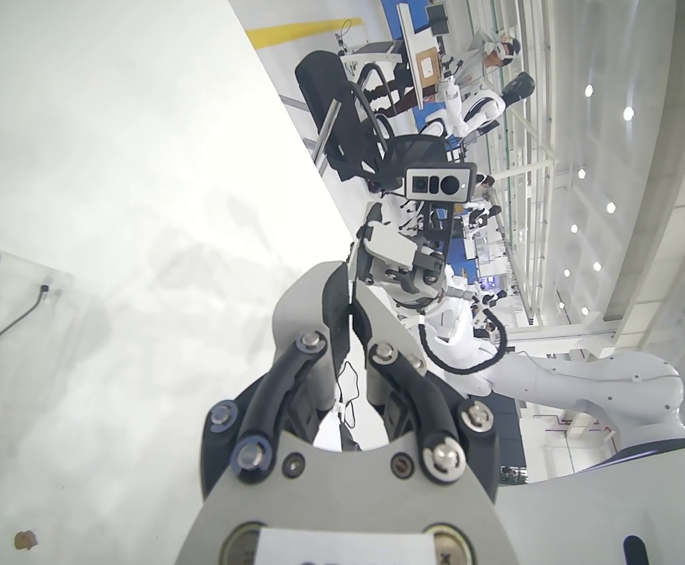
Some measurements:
How far off is the spot at [306, 325] from whoever took this picture, in meters? Reply in plain English.
About 0.10 meters.

What depth does the camera see the spot at [371, 59] at, in meters? Reply in plain English.
Roughly 1.75 meters.

What's the range from the camera to the spot at [623, 173], in meters? Reply in plain English.
3.39 meters or so.

Could you estimate how far the spot at [587, 383] is from the camera, in meters? Reply in plain English.
Depth: 0.43 meters.

